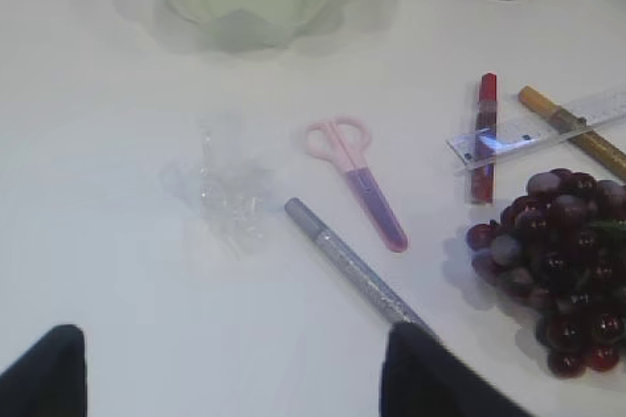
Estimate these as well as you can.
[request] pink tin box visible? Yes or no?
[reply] no
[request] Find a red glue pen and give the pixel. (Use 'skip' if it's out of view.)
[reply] (487,119)
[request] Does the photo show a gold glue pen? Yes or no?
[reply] yes
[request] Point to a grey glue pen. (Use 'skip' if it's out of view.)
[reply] (354,270)
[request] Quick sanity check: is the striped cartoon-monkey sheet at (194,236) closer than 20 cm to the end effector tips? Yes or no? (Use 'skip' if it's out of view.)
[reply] skip
